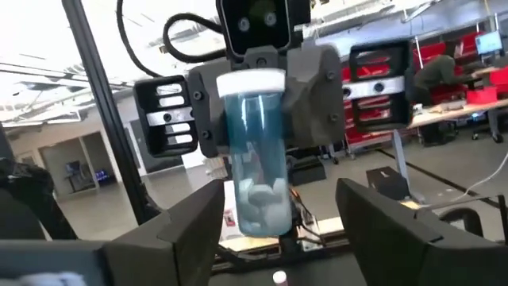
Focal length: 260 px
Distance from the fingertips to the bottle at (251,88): four centimetres.
